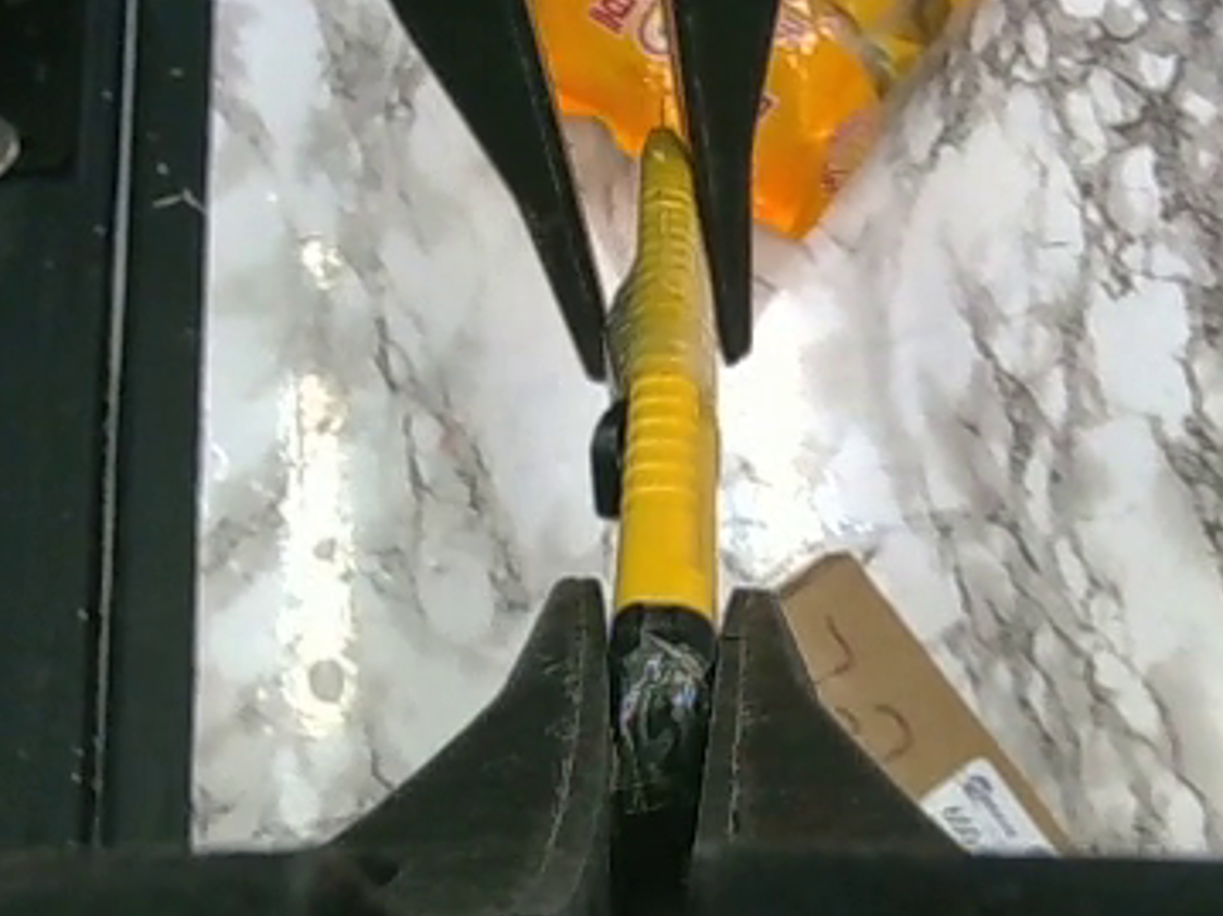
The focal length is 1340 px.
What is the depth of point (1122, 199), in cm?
53.7
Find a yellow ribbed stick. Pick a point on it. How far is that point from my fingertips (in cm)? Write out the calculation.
Where the fingertips would meet: at (679, 620), depth ≈ 14.9 cm
Yellow ribbed stick: at (662, 314), depth ≈ 17.1 cm
Forward = object depth - fingertip depth = 17.1 - 14.9 = 2.2 cm
Right of the fingertips ≈ -0.3 cm
Down from the fingertips ≈ -3.6 cm
Distance = sqrt(forward^2 + right^2 + down^2) = sqrt(2.2^2 + (-0.3)^2 + (-3.6)^2) = 4.2 cm
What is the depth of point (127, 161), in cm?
52.4
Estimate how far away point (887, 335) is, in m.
0.516
